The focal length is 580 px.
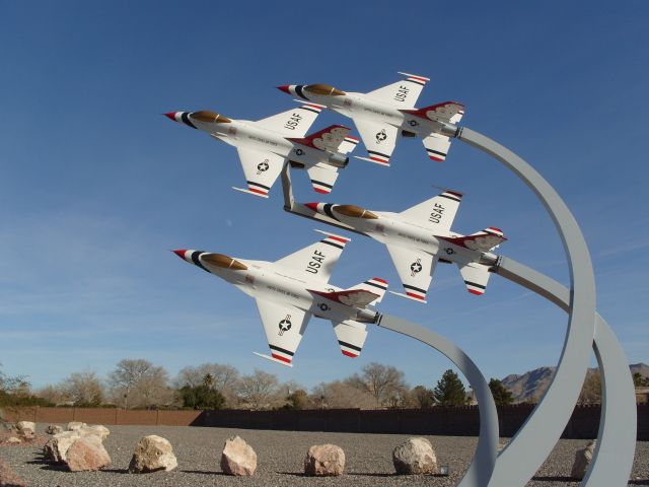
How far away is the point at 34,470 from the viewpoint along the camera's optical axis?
24594 millimetres

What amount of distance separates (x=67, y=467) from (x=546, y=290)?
21.4m

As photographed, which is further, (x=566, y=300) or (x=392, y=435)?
(x=392, y=435)

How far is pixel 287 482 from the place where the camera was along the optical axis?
20.9m

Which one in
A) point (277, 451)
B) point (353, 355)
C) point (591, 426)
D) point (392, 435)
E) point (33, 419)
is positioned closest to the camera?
point (353, 355)

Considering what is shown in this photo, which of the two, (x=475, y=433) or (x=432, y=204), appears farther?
(x=475, y=433)

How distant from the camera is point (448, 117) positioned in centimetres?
1673

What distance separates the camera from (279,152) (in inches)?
687

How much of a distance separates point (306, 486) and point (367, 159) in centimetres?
1127

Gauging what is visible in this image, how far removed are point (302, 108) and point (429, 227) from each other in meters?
7.18

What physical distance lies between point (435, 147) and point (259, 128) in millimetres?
5458

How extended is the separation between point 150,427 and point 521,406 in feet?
150

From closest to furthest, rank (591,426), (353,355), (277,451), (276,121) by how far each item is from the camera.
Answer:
(353,355) < (276,121) < (277,451) < (591,426)

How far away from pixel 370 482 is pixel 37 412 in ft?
213

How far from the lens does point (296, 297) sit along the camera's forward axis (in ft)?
46.0

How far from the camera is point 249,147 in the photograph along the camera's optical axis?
1781 centimetres

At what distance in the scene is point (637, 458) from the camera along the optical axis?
26.8 meters

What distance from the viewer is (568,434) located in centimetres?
4347

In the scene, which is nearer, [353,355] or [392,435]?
[353,355]

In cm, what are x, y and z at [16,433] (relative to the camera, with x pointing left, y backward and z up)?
(2074, -3881, -1281)

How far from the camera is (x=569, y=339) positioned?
1333cm

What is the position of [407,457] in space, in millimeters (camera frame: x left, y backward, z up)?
(-3181, -22172, -8216)

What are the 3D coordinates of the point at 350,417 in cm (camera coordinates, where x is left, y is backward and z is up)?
(-276, -6147, -1856)
